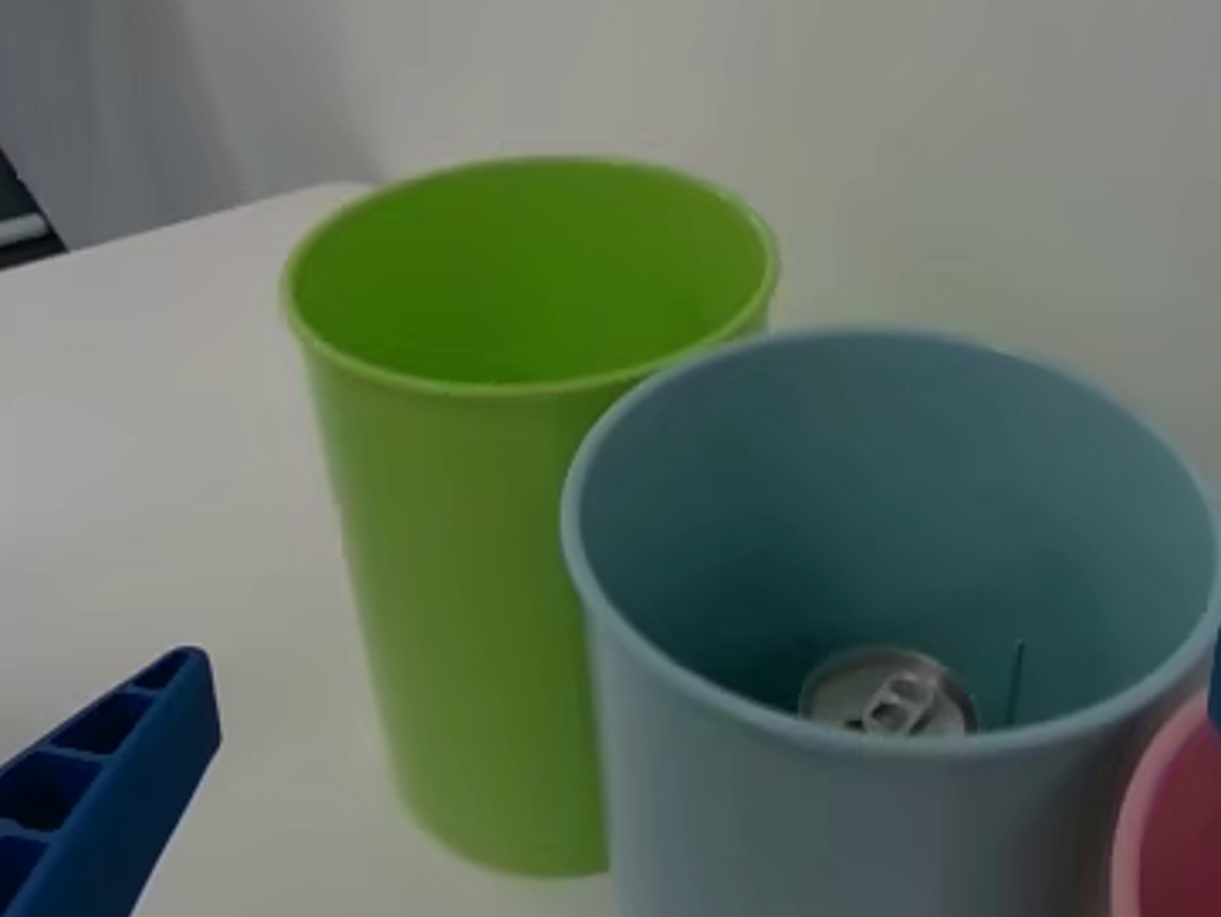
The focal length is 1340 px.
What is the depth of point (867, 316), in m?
0.60
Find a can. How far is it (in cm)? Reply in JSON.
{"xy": [854, 688], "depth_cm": 42.9}
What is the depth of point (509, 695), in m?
0.44
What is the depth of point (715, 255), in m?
0.49
